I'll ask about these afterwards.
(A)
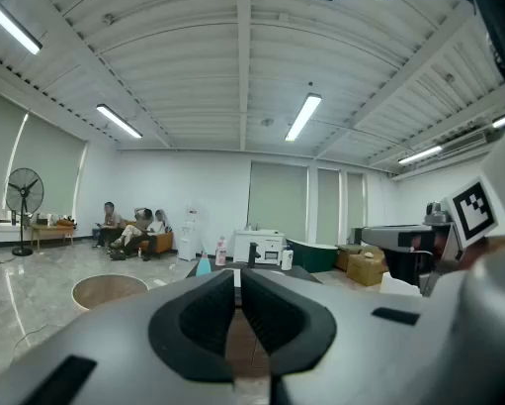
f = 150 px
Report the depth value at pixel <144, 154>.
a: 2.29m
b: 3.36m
b: 3.36m
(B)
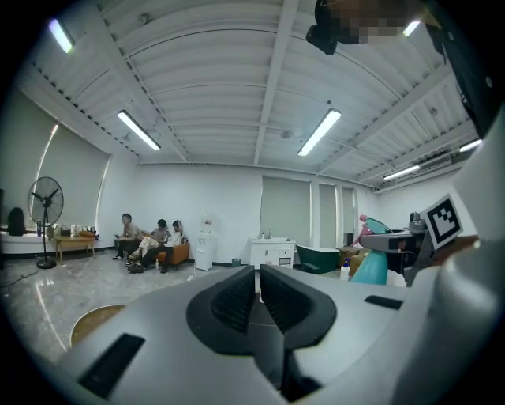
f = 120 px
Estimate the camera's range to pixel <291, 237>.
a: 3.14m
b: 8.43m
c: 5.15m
a: 3.14m
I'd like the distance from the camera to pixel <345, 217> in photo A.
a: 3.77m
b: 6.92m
a: 3.77m
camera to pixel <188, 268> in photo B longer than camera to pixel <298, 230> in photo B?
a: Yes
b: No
b: No
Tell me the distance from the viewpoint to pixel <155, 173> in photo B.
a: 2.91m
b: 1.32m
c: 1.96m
a: 2.91m
